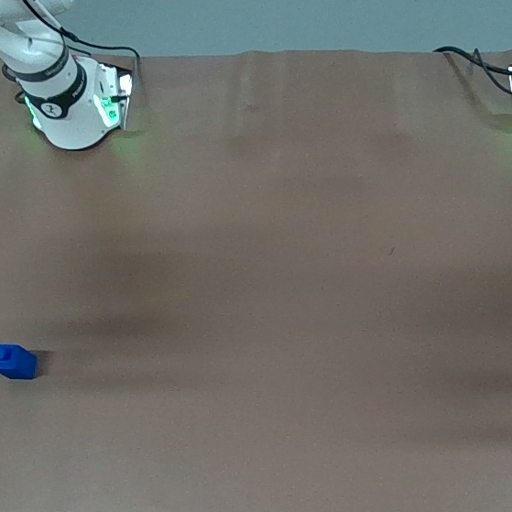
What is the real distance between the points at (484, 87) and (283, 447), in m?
0.90
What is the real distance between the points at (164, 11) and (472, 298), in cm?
205.1
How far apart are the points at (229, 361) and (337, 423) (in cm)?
23.3
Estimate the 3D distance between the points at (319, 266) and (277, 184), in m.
0.20
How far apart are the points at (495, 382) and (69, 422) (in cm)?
77.7
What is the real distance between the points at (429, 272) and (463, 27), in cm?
174.4
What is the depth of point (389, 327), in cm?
114.0
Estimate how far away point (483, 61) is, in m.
1.30
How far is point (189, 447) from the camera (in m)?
1.07
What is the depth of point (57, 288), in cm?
118.7
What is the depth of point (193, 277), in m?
1.19
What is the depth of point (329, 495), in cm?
103.2
